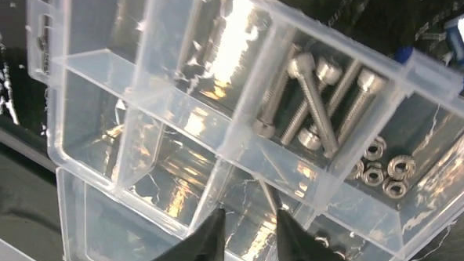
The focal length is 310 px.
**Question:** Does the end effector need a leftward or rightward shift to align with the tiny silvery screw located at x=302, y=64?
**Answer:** From what I can see, right.

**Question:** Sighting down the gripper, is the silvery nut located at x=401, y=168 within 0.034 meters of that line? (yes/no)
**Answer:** no

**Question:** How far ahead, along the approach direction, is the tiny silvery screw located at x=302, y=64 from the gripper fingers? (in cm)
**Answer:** Looks like 4.3 centimeters.

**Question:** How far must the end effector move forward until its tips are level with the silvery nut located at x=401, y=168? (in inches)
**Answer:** Approx. 0.9 inches.

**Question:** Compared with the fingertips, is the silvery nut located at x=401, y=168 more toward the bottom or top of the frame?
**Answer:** The silvery nut located at x=401, y=168 is closer to the top edge than the fingertips.

